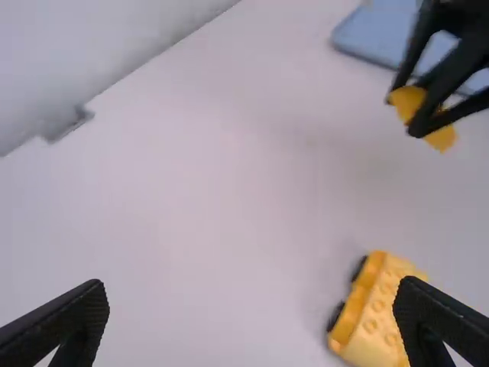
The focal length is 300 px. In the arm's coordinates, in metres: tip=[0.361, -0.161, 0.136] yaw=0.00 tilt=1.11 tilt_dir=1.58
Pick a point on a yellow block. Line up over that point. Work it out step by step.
Yellow block: pixel (406, 101)
Going straight down, the gripper lands at: (259, 365)
Gap right in the image ~ 0.114 m
Gap up in the image ~ 0.151 m
Image right, in the arm's axes = (cos(yaw), sin(yaw)) = (cos(0.00), sin(0.00)) = (1.000, 0.000)
Image up, in the arm's axes = (-sin(yaw), cos(yaw)) = (0.000, 1.000)
Move = gap right * image right + gap up * image up = 0.114 * (1.000, 0.000) + 0.151 * (0.000, 1.000) = (0.114, 0.151) m
New position = tip + move = (0.361, -0.161) + (0.114, 0.151) = (0.475, -0.010) m
Length of the move = sqrt(0.114**2 + 0.151**2) = 0.189 m
Lined up before moving (within 0.02 m)? 0.189 >= 0.02, so no
